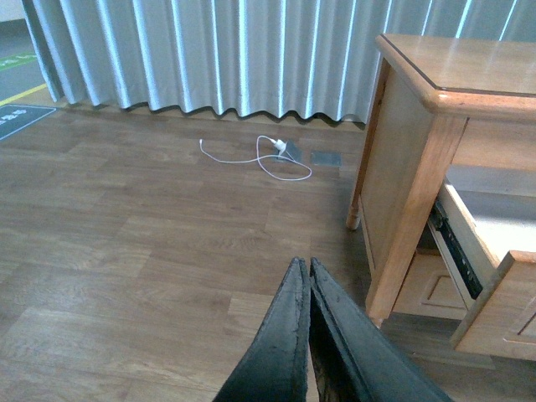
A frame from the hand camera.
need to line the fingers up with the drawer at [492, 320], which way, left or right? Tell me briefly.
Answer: Hmm, right.
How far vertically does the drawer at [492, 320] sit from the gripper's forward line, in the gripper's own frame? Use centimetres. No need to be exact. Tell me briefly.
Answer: Around 20 cm down, I think.
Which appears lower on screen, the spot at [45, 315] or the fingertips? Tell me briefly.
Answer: In the photo, the spot at [45, 315] appears lower than the fingertips.
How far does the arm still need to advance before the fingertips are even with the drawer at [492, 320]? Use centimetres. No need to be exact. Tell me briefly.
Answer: 15 cm more.
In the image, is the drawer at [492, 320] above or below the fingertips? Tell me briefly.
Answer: The drawer at [492, 320] appears below the fingertips in the image.
